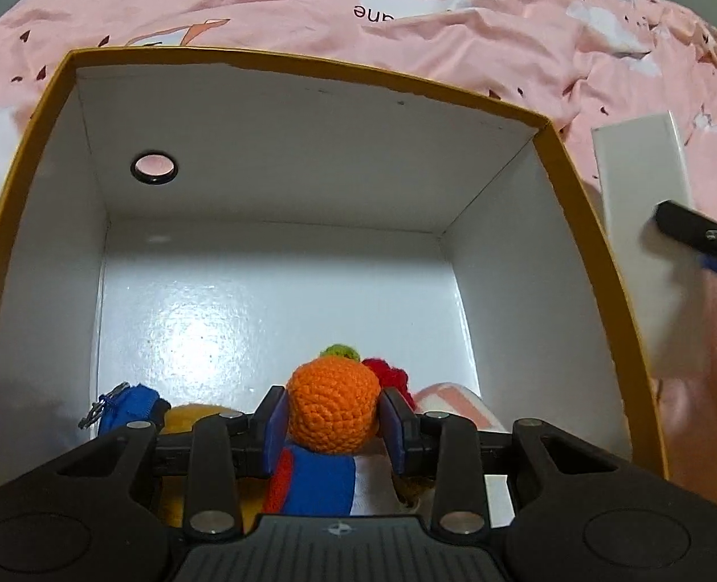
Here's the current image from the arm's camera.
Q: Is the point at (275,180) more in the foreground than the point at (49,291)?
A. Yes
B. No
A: B
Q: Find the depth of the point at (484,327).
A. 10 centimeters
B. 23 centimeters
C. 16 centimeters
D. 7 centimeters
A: B
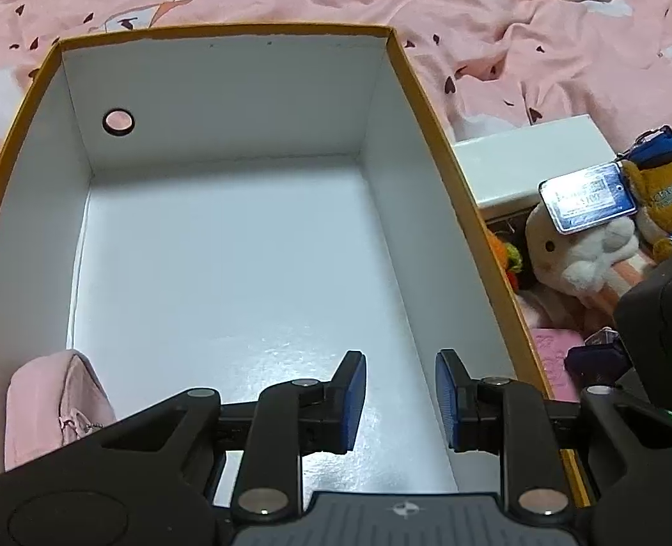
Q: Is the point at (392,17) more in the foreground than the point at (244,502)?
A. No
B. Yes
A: A
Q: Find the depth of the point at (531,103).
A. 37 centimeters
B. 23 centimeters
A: A
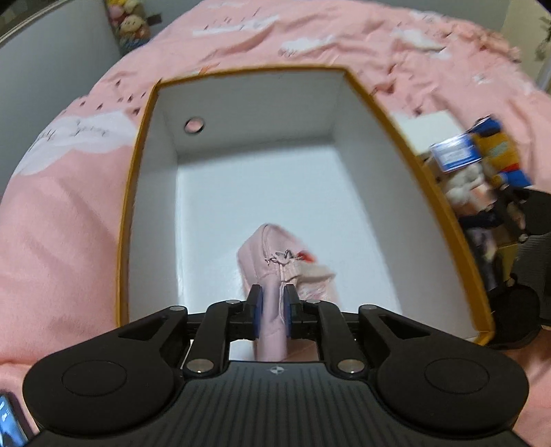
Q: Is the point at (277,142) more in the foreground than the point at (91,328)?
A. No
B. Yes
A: A
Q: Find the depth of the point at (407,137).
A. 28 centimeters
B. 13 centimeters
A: A
